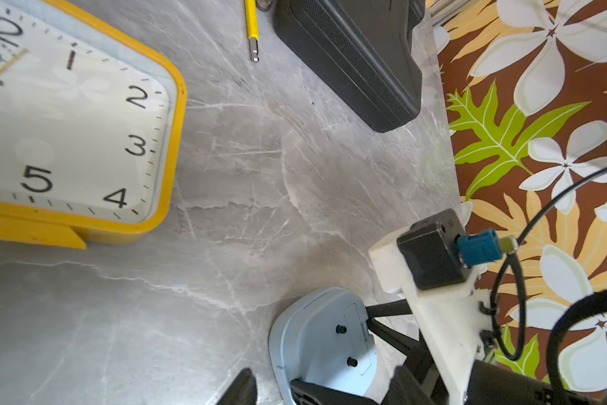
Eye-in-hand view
Is the alarm at [314, 327] inside 5.7 centimeters of the manipulator's finger tips? Answer yes or no.
Answer: no
